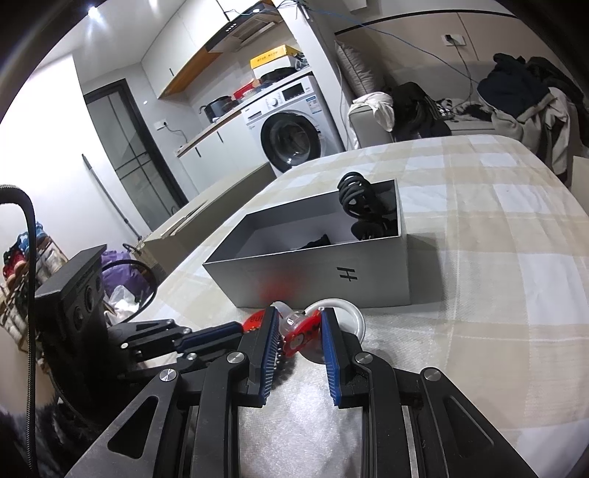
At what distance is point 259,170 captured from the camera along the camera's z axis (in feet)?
2.301

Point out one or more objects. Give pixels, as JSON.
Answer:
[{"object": "white ring", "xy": [352, 313]}]

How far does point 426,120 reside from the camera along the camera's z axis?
86.6 cm

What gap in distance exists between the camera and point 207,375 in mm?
66

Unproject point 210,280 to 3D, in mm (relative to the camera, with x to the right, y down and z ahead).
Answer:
(-134, 37, 322)

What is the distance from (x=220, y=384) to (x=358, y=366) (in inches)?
1.91

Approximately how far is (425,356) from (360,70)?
1.495 metres

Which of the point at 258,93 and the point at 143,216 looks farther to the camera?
the point at 143,216

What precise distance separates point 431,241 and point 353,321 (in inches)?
5.35

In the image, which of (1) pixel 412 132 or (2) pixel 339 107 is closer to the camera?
(1) pixel 412 132

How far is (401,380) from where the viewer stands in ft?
0.225

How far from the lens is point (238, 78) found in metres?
1.712

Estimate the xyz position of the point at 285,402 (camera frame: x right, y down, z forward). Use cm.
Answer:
(-1.0, 10.3, 13.6)

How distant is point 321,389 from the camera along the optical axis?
0.135 meters

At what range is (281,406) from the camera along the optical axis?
0.439 ft

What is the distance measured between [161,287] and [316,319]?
0.385 m

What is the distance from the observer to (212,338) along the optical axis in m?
0.161

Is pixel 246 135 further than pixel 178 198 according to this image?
No
